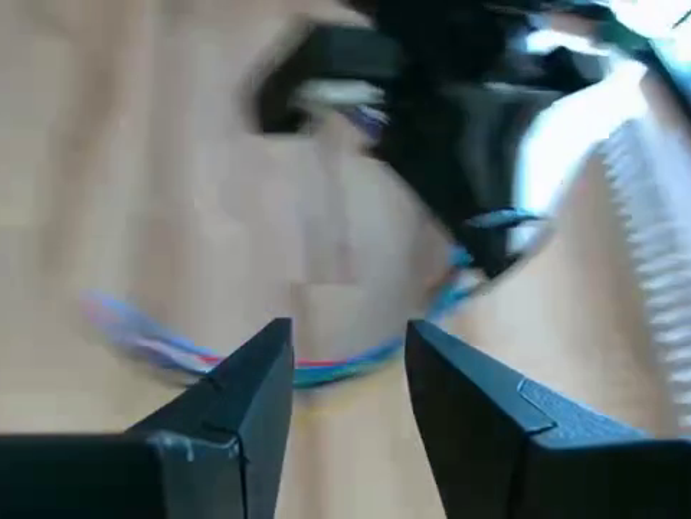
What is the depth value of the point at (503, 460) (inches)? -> Roughly 2.6 inches.
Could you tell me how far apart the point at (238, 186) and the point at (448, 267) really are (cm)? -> Roughly 14.6 centimetres.
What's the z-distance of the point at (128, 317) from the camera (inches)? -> Roughly 8.9 inches.
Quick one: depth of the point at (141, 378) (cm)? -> Roughly 21.5 centimetres.
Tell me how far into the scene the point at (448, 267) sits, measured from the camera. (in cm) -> Roughly 31.3 centimetres.
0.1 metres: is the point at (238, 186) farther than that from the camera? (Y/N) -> Y.
